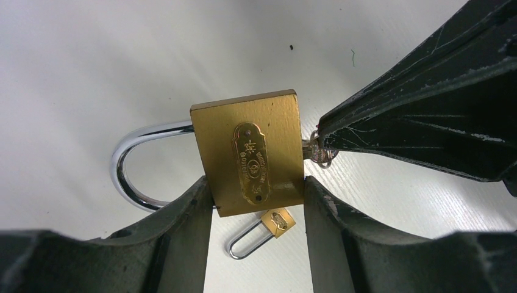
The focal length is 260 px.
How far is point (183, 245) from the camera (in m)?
0.088
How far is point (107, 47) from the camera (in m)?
0.227
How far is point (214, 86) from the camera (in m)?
0.247
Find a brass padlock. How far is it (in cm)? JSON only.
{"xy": [246, 126], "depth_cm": 12.3}
